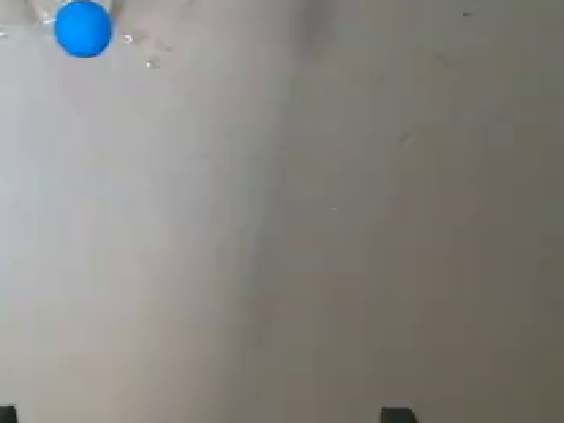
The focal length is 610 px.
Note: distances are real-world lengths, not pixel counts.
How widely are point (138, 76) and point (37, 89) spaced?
98 mm

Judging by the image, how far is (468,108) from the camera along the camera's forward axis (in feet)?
1.802

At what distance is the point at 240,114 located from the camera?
55.4 centimetres

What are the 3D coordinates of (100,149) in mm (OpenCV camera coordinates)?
(-171, -59, 563)

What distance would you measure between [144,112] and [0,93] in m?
0.139

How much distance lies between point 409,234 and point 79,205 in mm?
312

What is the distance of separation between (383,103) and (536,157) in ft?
0.472

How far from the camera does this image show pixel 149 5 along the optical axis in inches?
21.09

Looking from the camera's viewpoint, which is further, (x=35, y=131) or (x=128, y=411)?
(x=128, y=411)

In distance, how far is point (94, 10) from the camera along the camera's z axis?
348 mm

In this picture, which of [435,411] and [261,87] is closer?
[261,87]

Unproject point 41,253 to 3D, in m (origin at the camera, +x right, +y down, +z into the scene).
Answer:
(-0.236, 0.041, 0.586)

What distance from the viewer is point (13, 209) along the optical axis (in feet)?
1.894

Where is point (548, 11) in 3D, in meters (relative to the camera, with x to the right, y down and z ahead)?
(0.226, -0.170, 0.532)

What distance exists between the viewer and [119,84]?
0.550 m

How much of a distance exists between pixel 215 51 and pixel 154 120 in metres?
0.085

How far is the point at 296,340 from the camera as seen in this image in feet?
1.961

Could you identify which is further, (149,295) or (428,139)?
(149,295)

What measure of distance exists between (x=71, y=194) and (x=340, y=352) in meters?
0.300

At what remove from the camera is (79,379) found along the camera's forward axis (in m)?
0.612

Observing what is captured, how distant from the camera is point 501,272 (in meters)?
0.580
